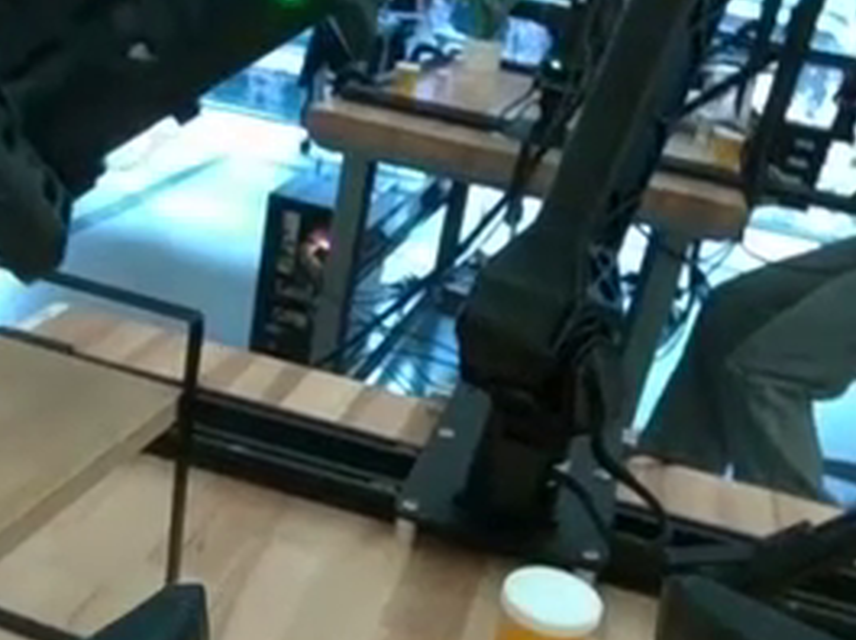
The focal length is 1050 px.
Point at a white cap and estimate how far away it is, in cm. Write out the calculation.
Pixel: (553, 599)
Endpoints: (506, 584), (599, 621)
Span in the image = sqrt((599 - 506)^2 + (621 - 584)^2) = 100 px
Real span ≈ 4.4 cm
Distance = focal length * real span / span in the image = 1050 * 4.4 / 100 = 46.2 cm
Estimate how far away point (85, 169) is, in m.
0.378
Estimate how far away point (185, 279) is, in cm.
320.0
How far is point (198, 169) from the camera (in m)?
4.244
